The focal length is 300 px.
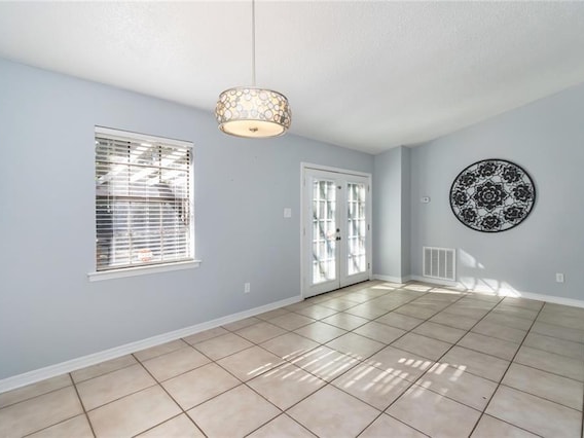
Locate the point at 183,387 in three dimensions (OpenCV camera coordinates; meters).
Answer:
(-0.81, 1.27, 2.25)

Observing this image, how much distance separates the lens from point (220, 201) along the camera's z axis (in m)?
3.41

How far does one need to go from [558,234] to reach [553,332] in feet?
5.40

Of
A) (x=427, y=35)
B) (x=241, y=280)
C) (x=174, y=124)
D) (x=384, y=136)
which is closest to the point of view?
(x=427, y=35)

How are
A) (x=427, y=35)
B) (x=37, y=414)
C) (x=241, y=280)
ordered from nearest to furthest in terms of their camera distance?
(x=37, y=414) < (x=427, y=35) < (x=241, y=280)

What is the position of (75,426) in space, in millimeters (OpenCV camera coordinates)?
(-1333, 1277, 1862)

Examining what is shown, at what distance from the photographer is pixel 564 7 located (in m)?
2.30

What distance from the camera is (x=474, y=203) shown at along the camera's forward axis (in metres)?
4.70

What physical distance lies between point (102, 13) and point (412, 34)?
2.23 m

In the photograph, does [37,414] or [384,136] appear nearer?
[37,414]

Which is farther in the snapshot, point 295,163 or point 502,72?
point 295,163

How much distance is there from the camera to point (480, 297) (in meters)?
4.39

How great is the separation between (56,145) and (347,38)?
2.47 metres

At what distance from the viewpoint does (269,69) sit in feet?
8.66

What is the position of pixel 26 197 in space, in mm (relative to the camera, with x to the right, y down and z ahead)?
(-2018, -161, 2304)

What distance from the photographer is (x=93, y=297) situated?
8.54 feet

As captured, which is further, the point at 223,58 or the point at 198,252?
the point at 198,252

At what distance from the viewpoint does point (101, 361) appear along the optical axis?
8.64 feet

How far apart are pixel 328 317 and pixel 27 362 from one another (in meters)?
2.85

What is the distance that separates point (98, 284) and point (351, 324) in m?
2.60

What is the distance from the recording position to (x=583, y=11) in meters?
2.38

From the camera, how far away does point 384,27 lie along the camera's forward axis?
2252 mm

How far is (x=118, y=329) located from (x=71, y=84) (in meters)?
2.14
